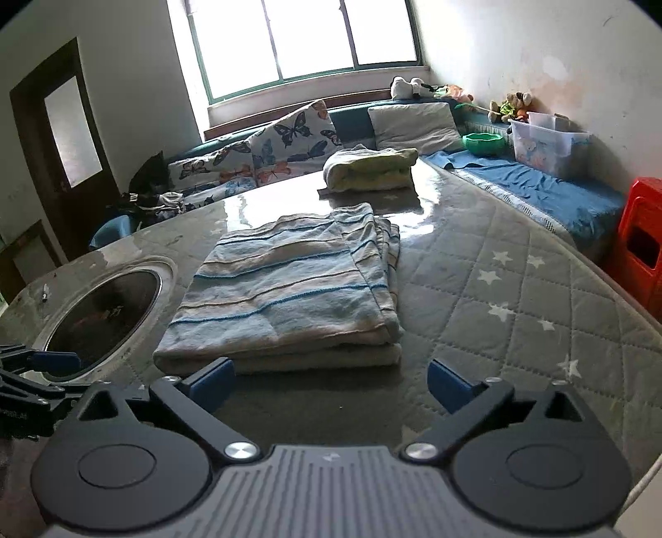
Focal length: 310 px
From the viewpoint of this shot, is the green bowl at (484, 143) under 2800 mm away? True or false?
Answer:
true
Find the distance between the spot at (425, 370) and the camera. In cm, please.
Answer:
19.9 cm
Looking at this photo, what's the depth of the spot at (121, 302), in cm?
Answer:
38.6 cm
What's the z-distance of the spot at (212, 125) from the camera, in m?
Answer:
2.306 m
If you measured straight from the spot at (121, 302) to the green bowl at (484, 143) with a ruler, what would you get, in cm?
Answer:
187.3 cm
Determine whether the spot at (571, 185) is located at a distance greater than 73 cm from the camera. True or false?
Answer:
true
